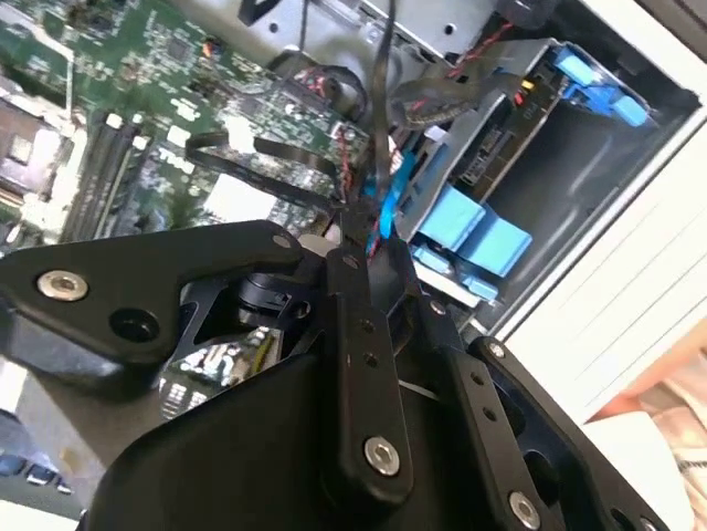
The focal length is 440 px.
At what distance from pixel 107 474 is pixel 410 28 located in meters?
0.234

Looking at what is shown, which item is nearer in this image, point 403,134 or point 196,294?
point 196,294

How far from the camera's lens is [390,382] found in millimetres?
79

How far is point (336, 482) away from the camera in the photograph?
0.061 meters

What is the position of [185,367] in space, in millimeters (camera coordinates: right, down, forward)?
(-156, 96, 404)

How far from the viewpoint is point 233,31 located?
29.9cm

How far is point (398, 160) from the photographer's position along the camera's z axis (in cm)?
26.5

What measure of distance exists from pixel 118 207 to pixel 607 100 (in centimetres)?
32.1

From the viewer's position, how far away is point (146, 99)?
1.003ft

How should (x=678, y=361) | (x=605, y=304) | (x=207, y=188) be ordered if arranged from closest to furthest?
(x=207, y=188), (x=605, y=304), (x=678, y=361)

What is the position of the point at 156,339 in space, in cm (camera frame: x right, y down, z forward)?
(-3.1, 1.2, 6.8)

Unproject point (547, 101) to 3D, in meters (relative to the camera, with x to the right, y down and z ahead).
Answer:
(0.087, -0.073, 0.193)

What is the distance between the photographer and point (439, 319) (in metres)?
0.117

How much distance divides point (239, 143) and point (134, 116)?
13.5 centimetres

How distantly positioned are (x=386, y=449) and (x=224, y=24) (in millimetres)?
315

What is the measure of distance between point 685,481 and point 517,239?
0.535 m

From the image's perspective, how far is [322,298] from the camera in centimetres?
10.6

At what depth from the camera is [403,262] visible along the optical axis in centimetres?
13.9

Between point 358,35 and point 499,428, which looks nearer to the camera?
point 499,428

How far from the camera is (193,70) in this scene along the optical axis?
0.299 meters

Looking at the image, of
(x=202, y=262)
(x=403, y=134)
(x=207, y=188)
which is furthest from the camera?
(x=207, y=188)
